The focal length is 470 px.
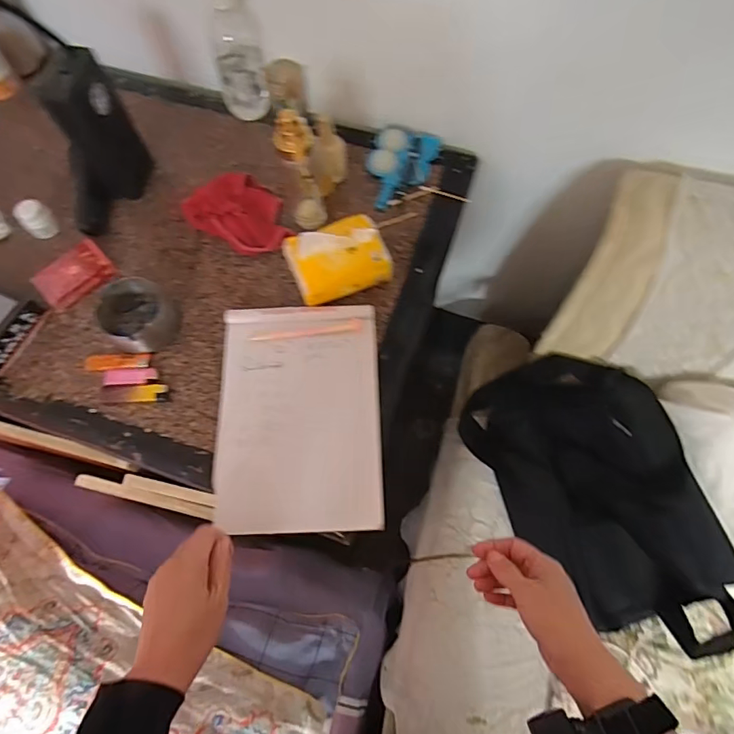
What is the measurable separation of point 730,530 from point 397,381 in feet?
1.820

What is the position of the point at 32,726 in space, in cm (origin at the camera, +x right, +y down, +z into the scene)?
(-42.8, 45.9, 60.4)

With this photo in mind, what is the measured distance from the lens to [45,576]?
0.721 m

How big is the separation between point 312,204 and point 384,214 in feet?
0.337

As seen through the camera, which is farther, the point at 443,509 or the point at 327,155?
the point at 443,509

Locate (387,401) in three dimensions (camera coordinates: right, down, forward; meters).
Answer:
(0.025, 0.042, 0.575)

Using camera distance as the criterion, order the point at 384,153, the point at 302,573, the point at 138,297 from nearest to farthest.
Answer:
1. the point at 138,297
2. the point at 384,153
3. the point at 302,573

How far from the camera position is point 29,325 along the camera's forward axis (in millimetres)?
602

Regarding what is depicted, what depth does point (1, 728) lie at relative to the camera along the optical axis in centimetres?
60.3

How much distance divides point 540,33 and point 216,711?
3.218 ft

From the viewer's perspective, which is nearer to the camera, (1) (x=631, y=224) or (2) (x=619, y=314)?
(1) (x=631, y=224)

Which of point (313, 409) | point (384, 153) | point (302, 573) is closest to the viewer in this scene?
point (313, 409)

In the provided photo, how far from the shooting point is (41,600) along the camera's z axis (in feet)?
2.279

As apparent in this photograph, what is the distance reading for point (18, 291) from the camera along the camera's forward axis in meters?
0.677

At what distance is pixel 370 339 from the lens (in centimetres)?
59.4

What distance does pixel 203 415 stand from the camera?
0.577 metres

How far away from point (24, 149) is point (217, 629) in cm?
75.9

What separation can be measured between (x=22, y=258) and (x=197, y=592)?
0.553 meters

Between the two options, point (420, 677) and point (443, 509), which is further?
point (443, 509)

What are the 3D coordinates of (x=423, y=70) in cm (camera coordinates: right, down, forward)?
(8.2, -43.0, 68.4)

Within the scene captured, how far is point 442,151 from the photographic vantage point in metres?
0.709

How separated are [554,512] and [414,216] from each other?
530 millimetres

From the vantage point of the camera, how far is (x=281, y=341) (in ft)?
1.939
